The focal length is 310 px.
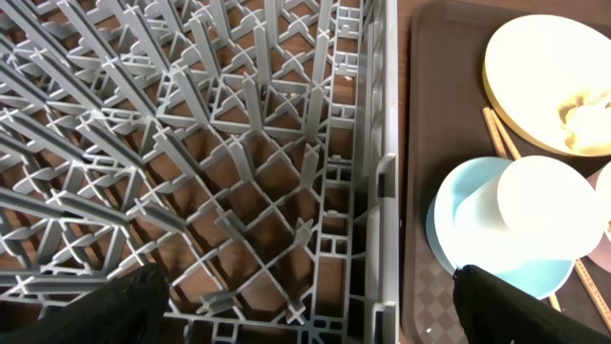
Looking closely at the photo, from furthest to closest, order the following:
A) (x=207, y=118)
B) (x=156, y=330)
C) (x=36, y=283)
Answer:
(x=207, y=118)
(x=36, y=283)
(x=156, y=330)

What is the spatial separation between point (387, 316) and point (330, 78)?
245 millimetres

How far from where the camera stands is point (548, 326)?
60 mm

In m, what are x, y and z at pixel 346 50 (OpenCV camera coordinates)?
(0.045, -0.142, 0.361)

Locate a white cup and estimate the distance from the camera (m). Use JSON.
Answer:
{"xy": [548, 206], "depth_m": 0.214}

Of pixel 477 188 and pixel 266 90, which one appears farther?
pixel 266 90

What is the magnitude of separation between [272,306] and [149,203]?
0.13 metres

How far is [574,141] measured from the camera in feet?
1.06

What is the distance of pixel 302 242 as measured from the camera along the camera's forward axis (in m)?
0.28

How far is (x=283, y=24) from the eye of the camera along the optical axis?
37.0 centimetres

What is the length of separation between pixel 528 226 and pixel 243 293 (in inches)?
8.82

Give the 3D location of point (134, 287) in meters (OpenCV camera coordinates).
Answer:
(-0.046, 0.030, 0.082)

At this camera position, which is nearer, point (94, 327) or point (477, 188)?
point (94, 327)

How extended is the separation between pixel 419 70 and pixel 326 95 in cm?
11.4

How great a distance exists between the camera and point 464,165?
0.27 metres

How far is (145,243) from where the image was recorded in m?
0.28

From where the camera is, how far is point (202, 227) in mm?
285

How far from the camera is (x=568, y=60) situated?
0.37 metres
